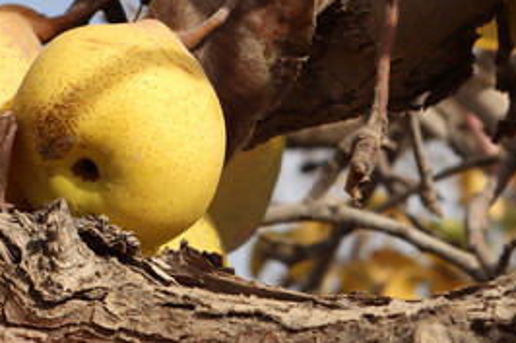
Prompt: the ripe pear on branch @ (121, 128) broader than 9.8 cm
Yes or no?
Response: No.

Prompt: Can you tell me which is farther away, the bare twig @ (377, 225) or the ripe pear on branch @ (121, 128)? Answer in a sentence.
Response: It would be the bare twig.

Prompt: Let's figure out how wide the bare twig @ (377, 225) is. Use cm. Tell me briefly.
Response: About 0.6 cm.

